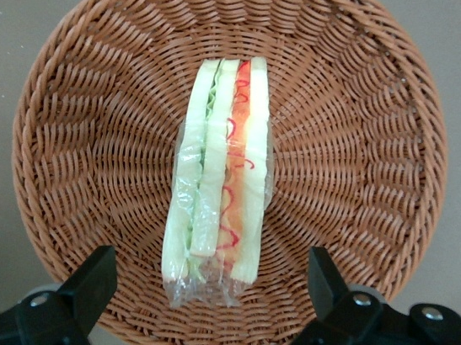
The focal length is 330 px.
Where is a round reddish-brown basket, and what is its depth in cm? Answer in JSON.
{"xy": [68, 134], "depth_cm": 24.2}
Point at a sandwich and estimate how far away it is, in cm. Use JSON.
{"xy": [217, 179], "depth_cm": 16.7}
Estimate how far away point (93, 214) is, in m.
0.262
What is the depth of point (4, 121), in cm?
27.2
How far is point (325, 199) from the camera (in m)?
0.263
